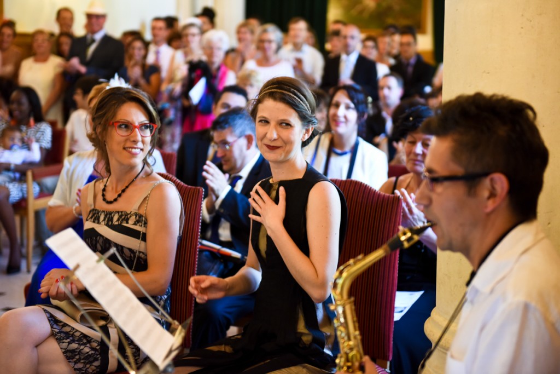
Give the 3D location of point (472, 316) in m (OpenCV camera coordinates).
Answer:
(0.38, 0.26, 1.26)

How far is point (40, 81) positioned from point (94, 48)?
79 centimetres

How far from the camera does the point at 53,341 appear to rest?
2090 mm

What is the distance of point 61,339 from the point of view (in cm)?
209

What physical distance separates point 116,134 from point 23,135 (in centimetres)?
334

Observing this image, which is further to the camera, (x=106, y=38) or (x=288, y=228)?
(x=106, y=38)

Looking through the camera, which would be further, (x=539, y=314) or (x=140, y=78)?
(x=140, y=78)

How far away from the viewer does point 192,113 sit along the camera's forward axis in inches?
243

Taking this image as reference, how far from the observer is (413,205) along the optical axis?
265 cm

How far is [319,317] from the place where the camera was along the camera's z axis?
6.52 feet

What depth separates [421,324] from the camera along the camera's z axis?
98.6 inches

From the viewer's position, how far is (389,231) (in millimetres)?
2346

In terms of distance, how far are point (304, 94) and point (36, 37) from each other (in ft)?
22.0

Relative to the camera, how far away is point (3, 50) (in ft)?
26.8

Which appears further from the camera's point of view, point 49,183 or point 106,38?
point 106,38

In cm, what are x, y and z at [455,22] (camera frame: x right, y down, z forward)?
(54, -51, 197)

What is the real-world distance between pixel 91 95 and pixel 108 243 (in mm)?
1538

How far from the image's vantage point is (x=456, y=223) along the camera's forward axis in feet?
4.36

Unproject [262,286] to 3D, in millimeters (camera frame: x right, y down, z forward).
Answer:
(-57, 320, 2059)

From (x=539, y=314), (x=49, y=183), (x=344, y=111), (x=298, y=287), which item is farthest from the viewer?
(x=49, y=183)

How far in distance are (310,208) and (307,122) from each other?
1.02ft

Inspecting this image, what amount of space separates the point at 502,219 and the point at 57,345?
1487 millimetres

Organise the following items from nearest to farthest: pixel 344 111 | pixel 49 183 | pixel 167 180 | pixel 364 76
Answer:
1. pixel 167 180
2. pixel 344 111
3. pixel 49 183
4. pixel 364 76
